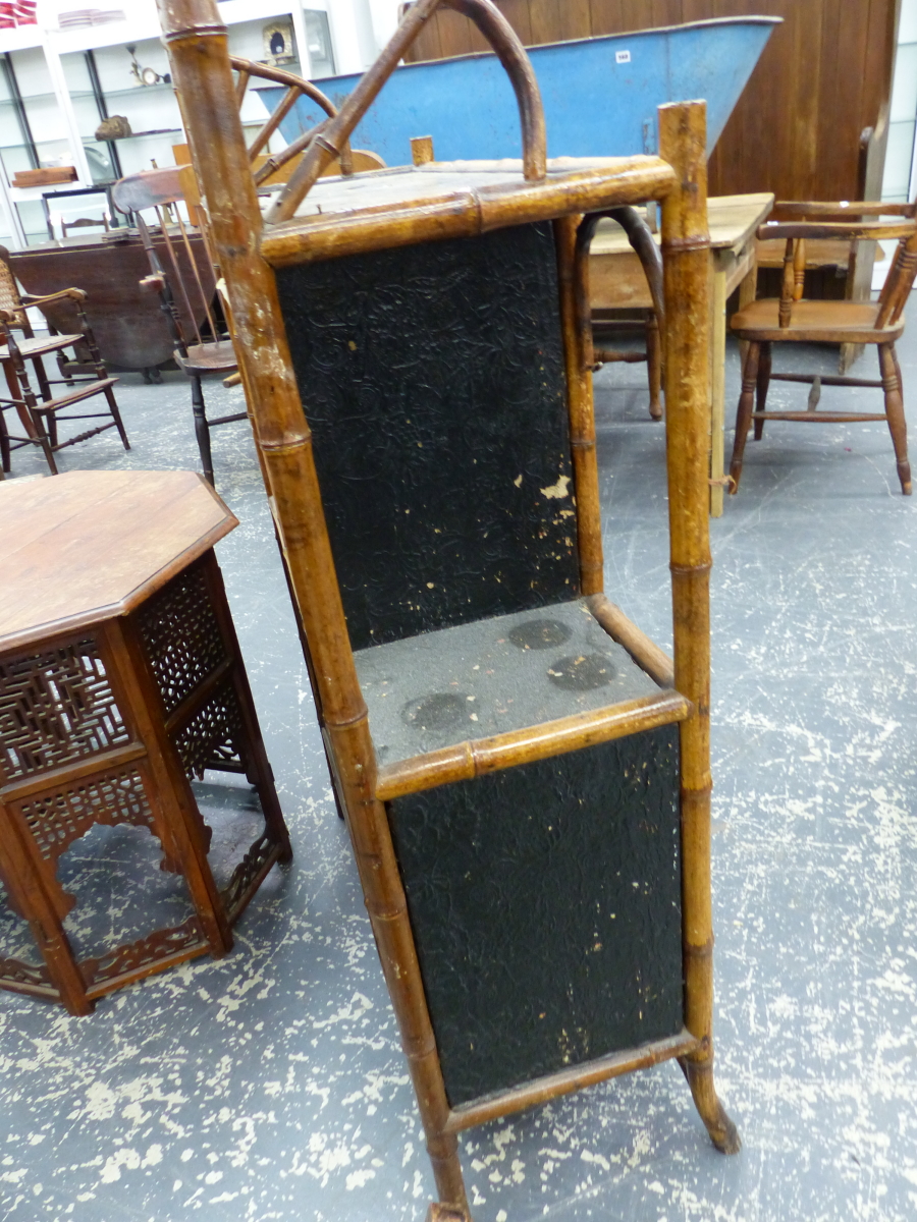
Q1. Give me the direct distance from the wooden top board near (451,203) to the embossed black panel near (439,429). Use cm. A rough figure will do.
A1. 27 cm

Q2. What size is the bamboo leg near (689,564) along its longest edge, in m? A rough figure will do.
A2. 0.84 m

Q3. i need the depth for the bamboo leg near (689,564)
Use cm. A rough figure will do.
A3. 97 cm

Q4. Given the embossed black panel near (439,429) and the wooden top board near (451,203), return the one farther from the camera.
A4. The embossed black panel

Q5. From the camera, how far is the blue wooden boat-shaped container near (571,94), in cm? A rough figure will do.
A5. 289 cm

